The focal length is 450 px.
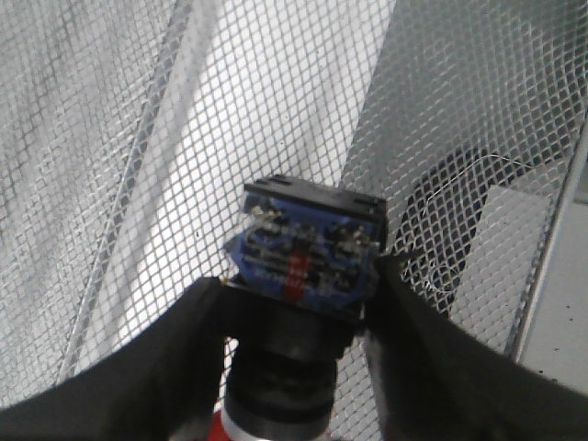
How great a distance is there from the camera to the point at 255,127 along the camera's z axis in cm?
23.0

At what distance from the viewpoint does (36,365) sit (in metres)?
0.230

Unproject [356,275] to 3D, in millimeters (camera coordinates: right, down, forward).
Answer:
(15, 18, 108)

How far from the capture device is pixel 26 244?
0.226m

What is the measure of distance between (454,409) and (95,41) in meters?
0.229

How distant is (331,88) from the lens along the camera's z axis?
9.17 inches

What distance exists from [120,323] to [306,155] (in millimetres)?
131

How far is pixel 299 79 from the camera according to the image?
0.232m

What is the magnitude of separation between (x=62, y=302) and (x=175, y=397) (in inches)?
7.07

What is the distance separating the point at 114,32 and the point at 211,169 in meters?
0.083

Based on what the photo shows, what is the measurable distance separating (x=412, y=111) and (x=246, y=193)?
0.149 meters

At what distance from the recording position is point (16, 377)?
0.231 metres

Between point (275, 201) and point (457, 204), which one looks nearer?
point (275, 201)

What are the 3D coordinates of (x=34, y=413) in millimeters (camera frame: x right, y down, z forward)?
(-35, 29, 61)

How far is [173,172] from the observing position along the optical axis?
0.228 metres

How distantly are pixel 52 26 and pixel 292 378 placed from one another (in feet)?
0.688

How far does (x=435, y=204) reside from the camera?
0.244 m

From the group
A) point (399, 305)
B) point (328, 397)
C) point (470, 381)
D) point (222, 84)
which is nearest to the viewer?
point (470, 381)

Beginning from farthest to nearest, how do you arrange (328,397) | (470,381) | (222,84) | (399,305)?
1. (222,84)
2. (328,397)
3. (399,305)
4. (470,381)

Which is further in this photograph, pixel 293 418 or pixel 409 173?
pixel 409 173

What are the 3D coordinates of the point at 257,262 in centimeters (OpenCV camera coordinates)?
(-0.9, 1.6, 11.3)

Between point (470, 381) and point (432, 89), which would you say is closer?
point (470, 381)

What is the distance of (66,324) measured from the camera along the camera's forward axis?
0.761 feet
